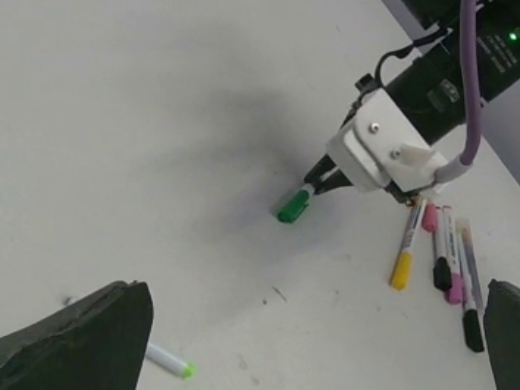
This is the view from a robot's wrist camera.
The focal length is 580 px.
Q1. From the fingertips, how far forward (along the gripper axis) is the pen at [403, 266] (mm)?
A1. Close to 221 millimeters.

